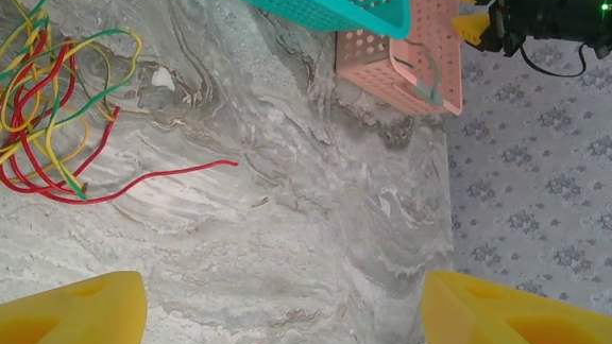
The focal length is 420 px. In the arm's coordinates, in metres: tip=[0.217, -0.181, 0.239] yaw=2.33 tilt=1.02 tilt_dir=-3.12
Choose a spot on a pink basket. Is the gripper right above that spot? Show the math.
Pink basket: pixel (397, 70)
Where the gripper would land: (0, 259)
Error right in the image ≈ 0.339 m
Error up in the image ≈ 0.196 m
Image right, in the arm's axes = (cos(yaw), sin(yaw)) = (cos(2.33), sin(2.33)) = (-0.688, 0.725)
Image up, in the arm's axes = (-sin(yaw), cos(yaw)) = (-0.725, -0.688)
Move = error right * image right + error up * image up = 0.339 * (-0.688, 0.725) + 0.196 * (-0.725, -0.688) = (-0.375, 0.111) m
Goal = tip + move = (0.217, -0.181) + (-0.375, 0.111) = (-0.158, -0.070) m
Length of the move = sqrt((-0.375)^2 + 0.111^2) = 0.391 m
Lined up (within 0.02 m)? 0.391 >= 0.02, so no
